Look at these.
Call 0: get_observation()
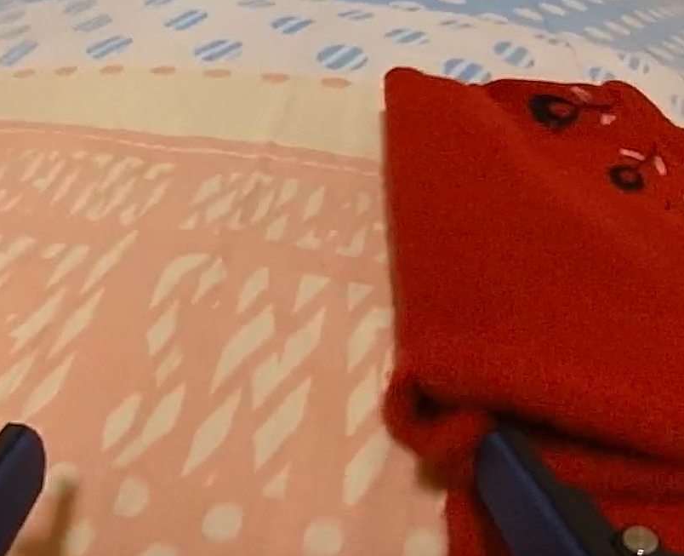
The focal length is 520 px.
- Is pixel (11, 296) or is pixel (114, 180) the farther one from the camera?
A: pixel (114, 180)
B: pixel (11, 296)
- A: pixel (114, 180)
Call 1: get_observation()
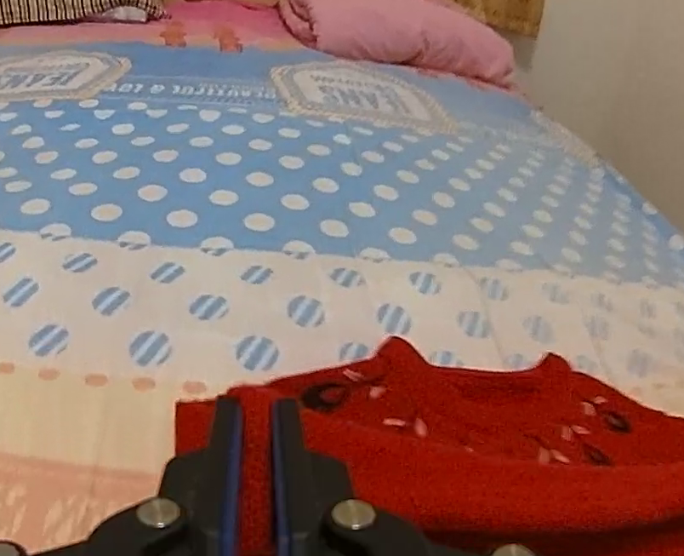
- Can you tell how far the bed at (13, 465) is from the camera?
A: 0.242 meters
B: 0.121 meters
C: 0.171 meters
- A: 0.242 meters
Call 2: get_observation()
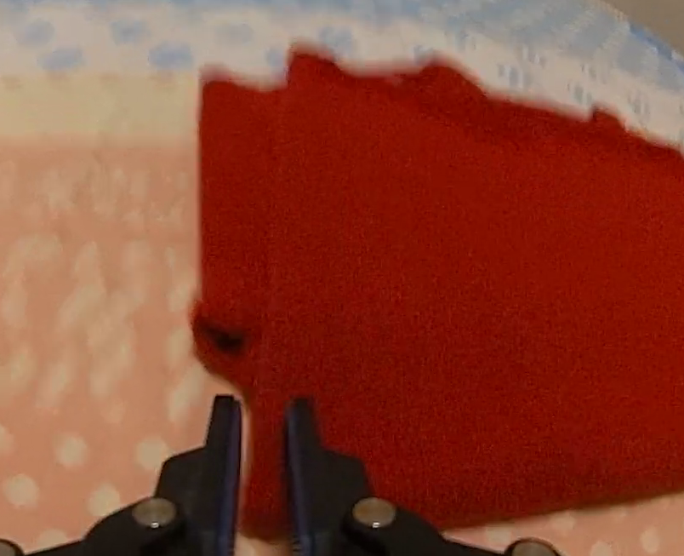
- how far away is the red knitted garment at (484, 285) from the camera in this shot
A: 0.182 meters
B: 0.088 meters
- A: 0.182 meters
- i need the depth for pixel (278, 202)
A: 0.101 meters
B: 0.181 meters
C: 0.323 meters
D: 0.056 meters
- B: 0.181 meters
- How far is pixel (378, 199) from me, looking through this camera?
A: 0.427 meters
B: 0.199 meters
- B: 0.199 meters
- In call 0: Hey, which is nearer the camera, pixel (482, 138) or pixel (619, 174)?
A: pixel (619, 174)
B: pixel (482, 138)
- B: pixel (482, 138)
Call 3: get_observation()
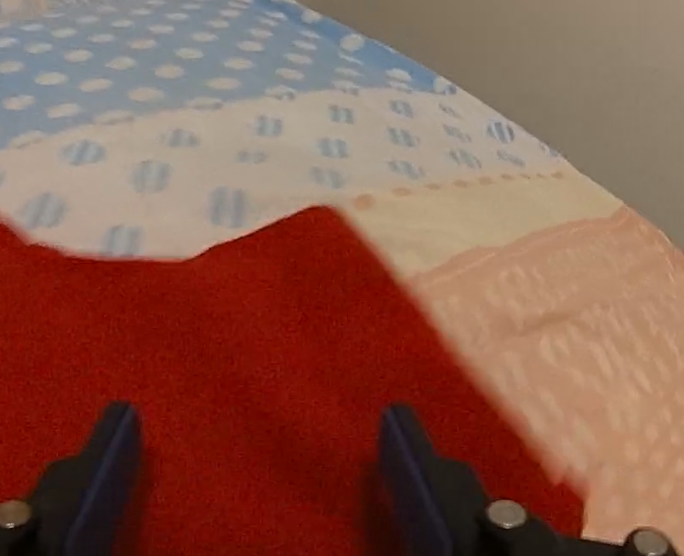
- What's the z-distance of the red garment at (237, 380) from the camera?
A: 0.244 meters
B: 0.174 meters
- B: 0.174 meters
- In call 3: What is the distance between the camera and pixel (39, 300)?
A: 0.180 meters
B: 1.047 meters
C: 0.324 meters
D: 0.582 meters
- A: 0.180 meters
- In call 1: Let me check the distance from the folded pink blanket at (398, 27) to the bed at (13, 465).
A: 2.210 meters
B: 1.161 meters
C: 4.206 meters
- B: 1.161 meters
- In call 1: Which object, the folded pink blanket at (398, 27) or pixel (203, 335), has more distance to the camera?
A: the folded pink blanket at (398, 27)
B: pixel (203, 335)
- A: the folded pink blanket at (398, 27)
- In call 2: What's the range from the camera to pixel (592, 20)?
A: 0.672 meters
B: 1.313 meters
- A: 0.672 meters
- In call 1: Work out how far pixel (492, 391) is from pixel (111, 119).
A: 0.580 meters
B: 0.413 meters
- A: 0.580 meters
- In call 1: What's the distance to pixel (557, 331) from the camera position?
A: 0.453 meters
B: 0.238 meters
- A: 0.453 meters
